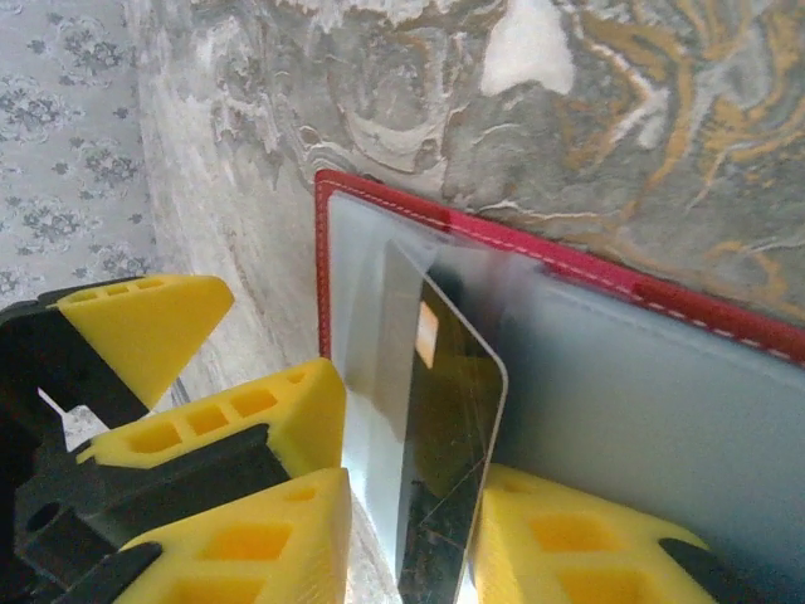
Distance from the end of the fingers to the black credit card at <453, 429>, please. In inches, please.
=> 0.6 in
